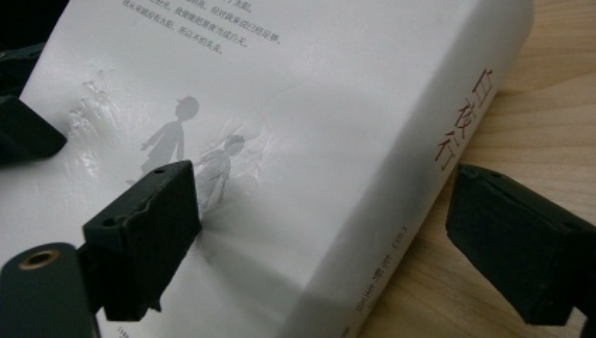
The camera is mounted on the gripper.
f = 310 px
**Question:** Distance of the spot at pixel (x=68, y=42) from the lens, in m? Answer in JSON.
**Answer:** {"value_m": 0.125}

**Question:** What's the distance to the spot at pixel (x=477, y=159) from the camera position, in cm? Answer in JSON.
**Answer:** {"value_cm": 12.7}

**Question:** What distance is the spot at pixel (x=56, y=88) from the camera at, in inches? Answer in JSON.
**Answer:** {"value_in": 4.8}

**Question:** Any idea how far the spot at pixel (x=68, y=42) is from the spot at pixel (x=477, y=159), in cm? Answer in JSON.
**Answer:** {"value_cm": 17.7}

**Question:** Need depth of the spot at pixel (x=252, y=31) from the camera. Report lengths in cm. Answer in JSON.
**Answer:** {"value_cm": 10.9}

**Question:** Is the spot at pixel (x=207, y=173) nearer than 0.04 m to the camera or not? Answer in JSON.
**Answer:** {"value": false}

